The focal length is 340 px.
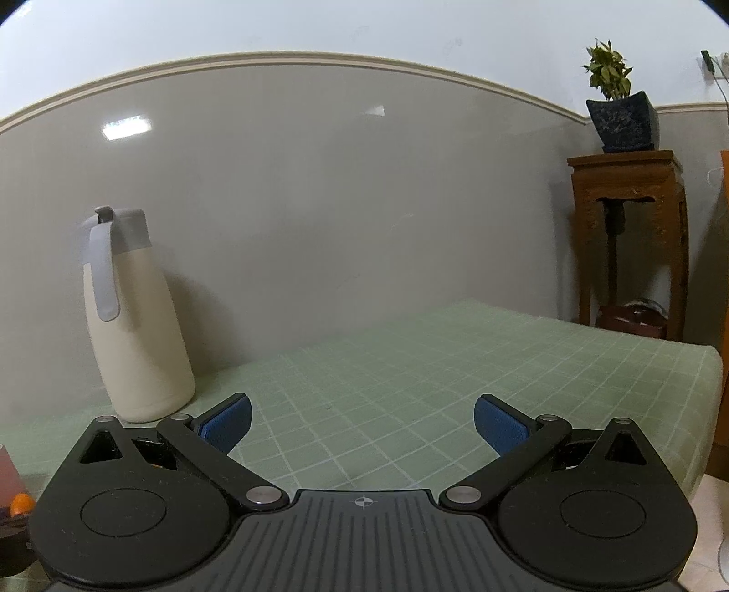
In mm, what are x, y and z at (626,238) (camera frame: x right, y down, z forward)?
(925, -259, 914)

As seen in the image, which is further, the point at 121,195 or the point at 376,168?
the point at 376,168

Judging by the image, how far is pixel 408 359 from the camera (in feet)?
1.481

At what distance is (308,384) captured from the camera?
0.424 meters

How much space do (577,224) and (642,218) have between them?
38.8 centimetres

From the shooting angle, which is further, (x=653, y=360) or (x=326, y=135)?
(x=326, y=135)

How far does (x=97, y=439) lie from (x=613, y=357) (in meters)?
0.468

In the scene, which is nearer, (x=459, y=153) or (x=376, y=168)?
(x=376, y=168)

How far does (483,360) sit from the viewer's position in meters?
0.412

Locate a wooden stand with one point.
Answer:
[667,227]

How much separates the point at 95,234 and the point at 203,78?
366mm

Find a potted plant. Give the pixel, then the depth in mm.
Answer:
(615, 100), 568 mm

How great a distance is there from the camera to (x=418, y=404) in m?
0.337

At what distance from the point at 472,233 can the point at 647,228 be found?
75.0cm

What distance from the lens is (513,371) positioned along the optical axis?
36.5 cm

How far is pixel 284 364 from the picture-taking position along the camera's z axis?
498 millimetres

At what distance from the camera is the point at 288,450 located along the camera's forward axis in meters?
0.288

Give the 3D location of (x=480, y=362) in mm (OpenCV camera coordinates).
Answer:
(146, 63, 406)

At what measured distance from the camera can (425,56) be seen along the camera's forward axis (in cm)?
63.5
